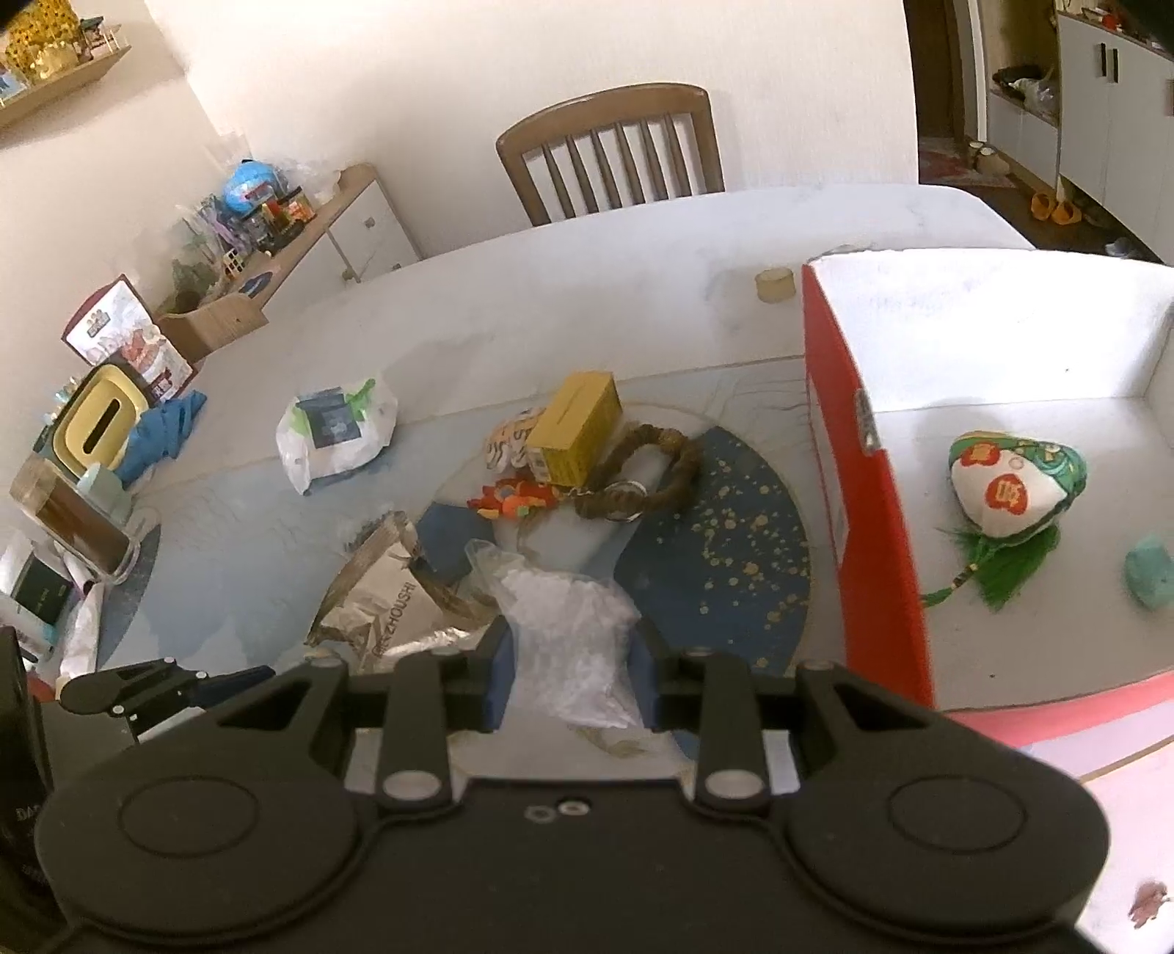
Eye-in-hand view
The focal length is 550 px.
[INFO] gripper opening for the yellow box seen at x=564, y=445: 4 cm
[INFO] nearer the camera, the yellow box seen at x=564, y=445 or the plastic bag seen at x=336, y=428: the yellow box
